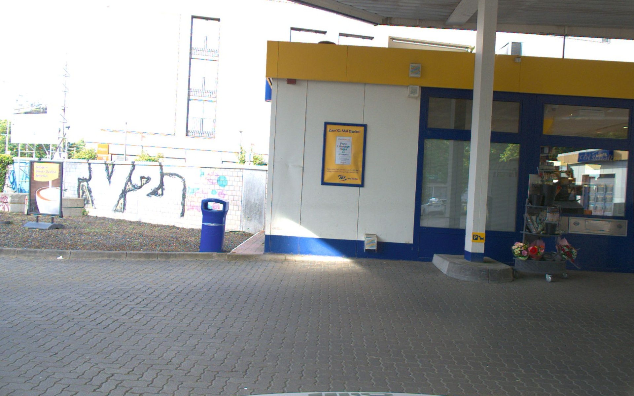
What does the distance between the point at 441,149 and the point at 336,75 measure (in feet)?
7.25

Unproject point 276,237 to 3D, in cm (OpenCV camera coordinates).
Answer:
(-80, 71, 928)

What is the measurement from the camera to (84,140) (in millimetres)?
37953

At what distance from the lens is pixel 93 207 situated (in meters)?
18.1

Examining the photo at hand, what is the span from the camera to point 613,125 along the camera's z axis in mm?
12312

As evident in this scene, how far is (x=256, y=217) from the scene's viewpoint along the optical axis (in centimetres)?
1413

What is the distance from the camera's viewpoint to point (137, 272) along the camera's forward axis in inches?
323

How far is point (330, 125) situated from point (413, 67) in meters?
1.70

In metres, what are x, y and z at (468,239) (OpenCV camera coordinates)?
(2.51, 0.73, 9.13)

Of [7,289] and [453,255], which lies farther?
[453,255]

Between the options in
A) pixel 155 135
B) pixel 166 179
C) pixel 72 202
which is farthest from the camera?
pixel 155 135

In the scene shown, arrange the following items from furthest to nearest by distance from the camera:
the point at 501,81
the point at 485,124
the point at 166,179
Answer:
the point at 166,179 > the point at 501,81 > the point at 485,124

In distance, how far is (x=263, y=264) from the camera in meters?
8.81

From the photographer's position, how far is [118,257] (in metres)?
9.24

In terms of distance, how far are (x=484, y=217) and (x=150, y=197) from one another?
11.2m

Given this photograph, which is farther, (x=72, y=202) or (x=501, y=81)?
(x=72, y=202)

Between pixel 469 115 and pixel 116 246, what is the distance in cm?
677

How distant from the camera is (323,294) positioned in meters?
6.88

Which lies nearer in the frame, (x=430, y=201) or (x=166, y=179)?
(x=430, y=201)

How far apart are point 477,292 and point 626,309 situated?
5.88 feet

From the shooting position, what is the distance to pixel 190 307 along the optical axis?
20.2ft

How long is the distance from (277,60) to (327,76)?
901 mm

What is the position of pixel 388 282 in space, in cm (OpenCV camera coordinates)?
(94, 120, 762)
